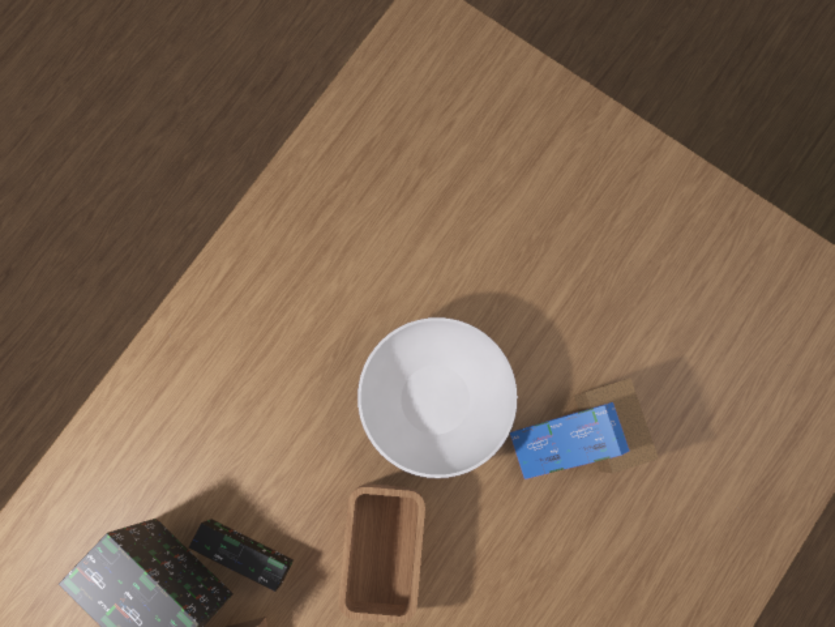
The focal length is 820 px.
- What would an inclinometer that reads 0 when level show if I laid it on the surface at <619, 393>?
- about 0 degrees
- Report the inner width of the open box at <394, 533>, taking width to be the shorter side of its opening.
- about 8.4 centimeters
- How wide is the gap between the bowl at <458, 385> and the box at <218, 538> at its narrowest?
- about 19.3 centimeters
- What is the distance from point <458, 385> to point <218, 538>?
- about 39.0 centimeters
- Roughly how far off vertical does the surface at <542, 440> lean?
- about 50 degrees
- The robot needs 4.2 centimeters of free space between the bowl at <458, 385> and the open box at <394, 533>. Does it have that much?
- no
